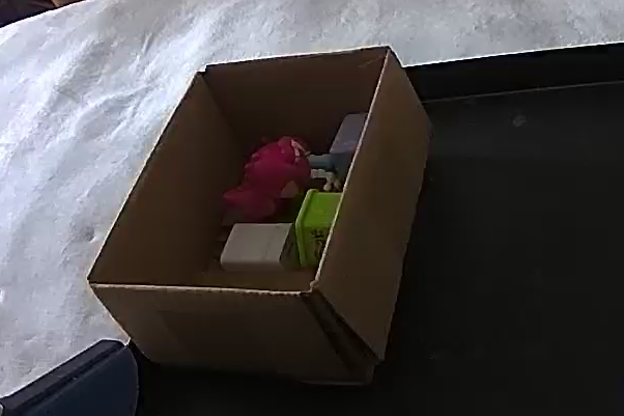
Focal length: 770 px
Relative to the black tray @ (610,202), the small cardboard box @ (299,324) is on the left in the image.
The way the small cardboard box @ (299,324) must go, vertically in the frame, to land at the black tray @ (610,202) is up.
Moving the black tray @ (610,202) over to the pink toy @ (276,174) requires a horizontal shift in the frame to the left.
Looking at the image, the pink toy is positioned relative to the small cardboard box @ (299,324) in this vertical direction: up.
